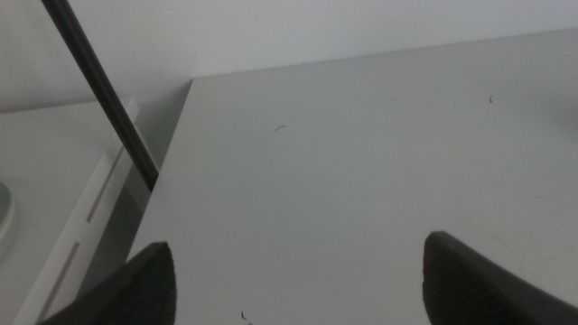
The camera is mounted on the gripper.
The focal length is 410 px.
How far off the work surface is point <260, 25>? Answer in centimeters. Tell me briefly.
Its height is 7.1 cm.
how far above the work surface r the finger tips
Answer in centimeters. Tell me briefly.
I'd estimate 21.0 cm.
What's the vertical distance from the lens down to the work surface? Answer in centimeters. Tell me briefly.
The camera is at 31.2 cm.
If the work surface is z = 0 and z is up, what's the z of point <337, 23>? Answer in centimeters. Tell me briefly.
It's 5.9 cm up.
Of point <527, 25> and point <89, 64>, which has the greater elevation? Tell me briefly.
It's point <89, 64>.
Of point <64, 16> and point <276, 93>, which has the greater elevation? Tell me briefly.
It's point <64, 16>.
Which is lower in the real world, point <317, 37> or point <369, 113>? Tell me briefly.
It's point <369, 113>.
